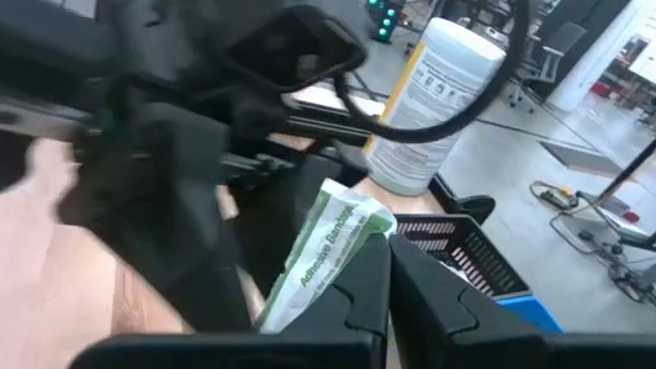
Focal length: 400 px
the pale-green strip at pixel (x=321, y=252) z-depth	0.1 meters
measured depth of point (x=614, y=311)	2.2 meters
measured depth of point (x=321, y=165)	0.2 meters
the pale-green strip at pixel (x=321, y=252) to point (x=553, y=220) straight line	3.3 meters
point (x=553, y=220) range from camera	2.9 meters
